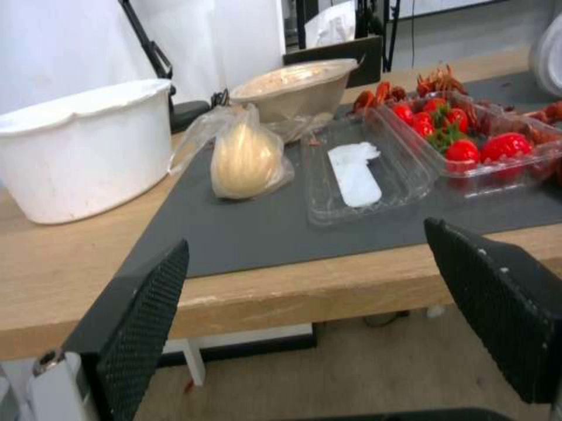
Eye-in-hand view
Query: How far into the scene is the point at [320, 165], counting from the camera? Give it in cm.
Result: 32.9 cm.
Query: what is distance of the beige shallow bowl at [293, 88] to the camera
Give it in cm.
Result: 35.6 cm.
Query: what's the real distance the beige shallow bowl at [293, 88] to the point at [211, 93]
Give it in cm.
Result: 49.1 cm.
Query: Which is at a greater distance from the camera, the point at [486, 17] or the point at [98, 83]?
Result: The point at [486, 17].
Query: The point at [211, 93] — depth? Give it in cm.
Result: 78.1 cm.
